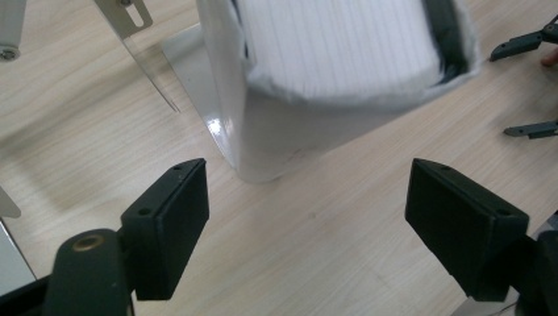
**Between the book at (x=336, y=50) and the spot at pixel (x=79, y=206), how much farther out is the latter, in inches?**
about 7.0 in

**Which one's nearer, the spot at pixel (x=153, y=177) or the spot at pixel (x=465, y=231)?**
the spot at pixel (x=465, y=231)

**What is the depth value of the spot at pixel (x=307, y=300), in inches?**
about 9.6 in

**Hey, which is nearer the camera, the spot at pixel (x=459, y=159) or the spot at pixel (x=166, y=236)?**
the spot at pixel (x=166, y=236)

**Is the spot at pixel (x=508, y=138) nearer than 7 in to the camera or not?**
nope

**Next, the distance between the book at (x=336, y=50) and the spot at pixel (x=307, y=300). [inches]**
about 9.5 in

